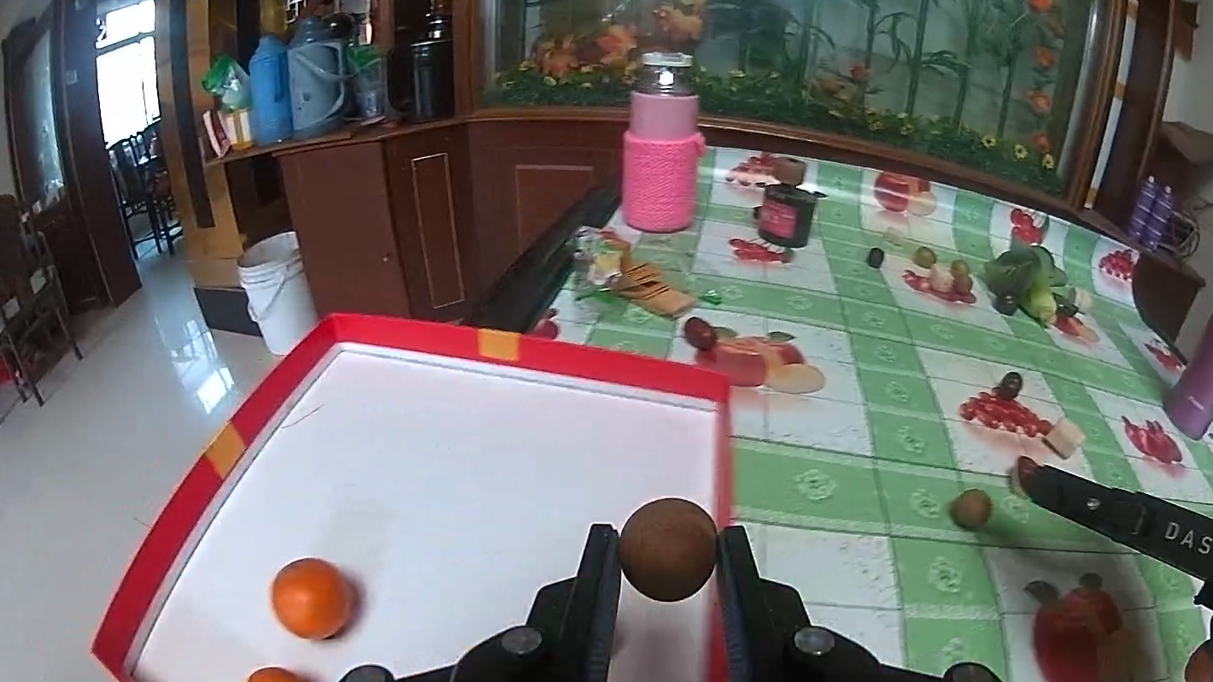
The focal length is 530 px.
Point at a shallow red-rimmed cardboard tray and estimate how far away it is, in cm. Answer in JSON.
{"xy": [452, 464], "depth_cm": 25.0}
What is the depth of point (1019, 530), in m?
0.254
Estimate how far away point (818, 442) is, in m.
0.303
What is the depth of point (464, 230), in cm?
141.2
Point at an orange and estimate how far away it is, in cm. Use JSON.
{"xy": [310, 595], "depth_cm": 15.4}
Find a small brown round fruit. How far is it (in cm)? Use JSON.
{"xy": [665, 549], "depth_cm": 11.1}
